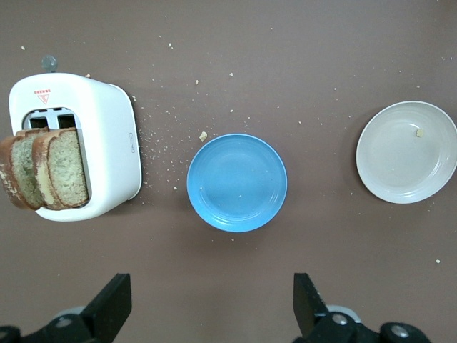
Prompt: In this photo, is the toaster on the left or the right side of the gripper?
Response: left

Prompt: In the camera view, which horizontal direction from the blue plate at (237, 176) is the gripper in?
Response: left

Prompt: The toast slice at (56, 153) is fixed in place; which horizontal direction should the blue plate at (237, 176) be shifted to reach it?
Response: left

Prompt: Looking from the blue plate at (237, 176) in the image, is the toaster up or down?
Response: up

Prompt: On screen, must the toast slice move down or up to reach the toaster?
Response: up

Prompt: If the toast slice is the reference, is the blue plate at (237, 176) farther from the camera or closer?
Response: farther

